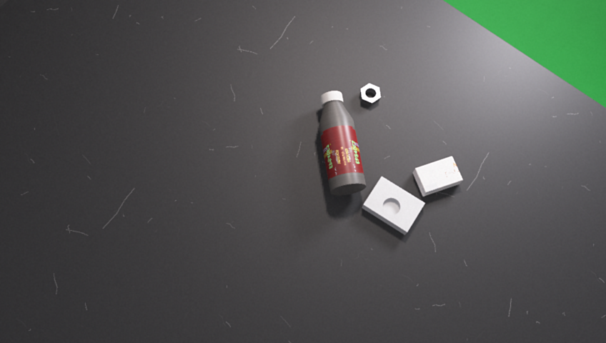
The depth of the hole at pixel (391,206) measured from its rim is 6mm.
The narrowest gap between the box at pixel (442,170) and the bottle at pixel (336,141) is 72mm.
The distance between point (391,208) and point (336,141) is 116mm.
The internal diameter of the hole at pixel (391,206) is 24mm.
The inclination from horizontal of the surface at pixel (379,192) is 0°.
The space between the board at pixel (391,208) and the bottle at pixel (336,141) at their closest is 10mm.
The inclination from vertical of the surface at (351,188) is 0°.
